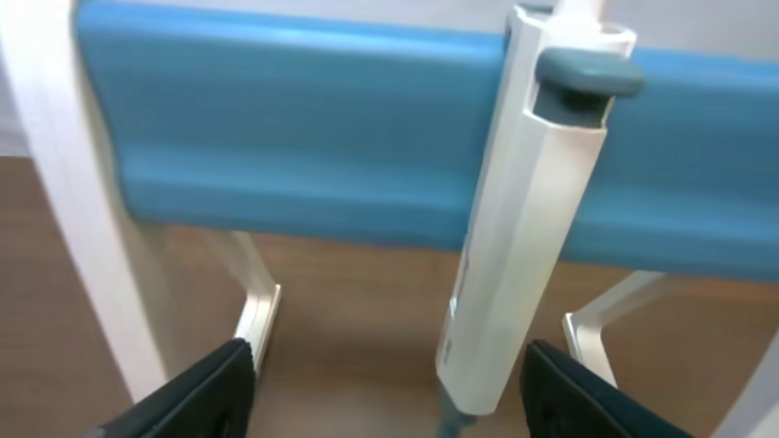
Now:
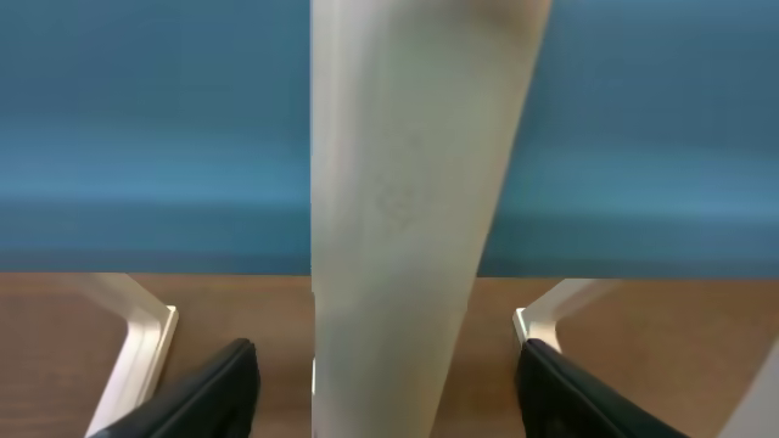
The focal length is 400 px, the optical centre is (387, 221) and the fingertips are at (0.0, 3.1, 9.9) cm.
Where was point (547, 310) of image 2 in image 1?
[593, 316]
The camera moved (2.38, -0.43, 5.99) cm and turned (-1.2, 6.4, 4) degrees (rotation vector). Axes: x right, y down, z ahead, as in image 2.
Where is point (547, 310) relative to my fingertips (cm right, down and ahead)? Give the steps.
Match in image 1: (593, 316)
Lens distortion: small
Without the rotation = (593, 316) rotated by (1.2, -6.4, -4) degrees = (544, 290)
Disparity in y = 290 - 310 = -20 px
Pixels from centre = 290 - 221 = 69 px
Depth = (focal length * move down - pixels from centre * move ahead) / disparity = (400 * (-0.43) - 69 * 5.99) / (-20) = (-172 - 413.31) / (-20) = -585.31 / (-20) = 29.3 cm
Right of the camera = (x - centre x) * depth / focal length = (547 - 387) * 29.3 / 400 = 11.7 cm
Down from the camera = (y - centre y) * depth / focal length = (310 - 221) * 29.3 / 400 = 6.5 cm
From the fingertips = (right, down, depth) - fingertips = (11.7, 6.5, 29.3) - (0.0, 3.1, 9.9) = (11.7, 3.4, 19.4) cm
If I closed now, would that point be between the fingertips? no
